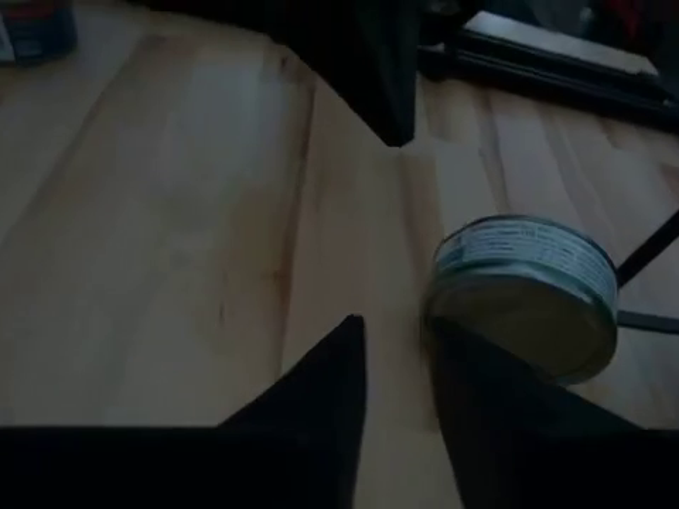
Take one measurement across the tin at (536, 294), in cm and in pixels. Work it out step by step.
Actual span ~ 7.8 cm
Opposite edges: (437, 250), (615, 329)
Apparent span = sqrt((615 - 437)**2 + (329 - 250)**2) = 195 px
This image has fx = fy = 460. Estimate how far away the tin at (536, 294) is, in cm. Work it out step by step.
Depth = focal length * actual span / apparent span = 460 * 7.8 / 195 = 18.4 cm
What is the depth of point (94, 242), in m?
0.229
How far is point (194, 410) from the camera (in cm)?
19.1
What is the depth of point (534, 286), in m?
0.176
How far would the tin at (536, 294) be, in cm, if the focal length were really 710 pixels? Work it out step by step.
Depth = focal length * actual span / apparent span = 710 * 7.8 / 195 = 28.4 cm
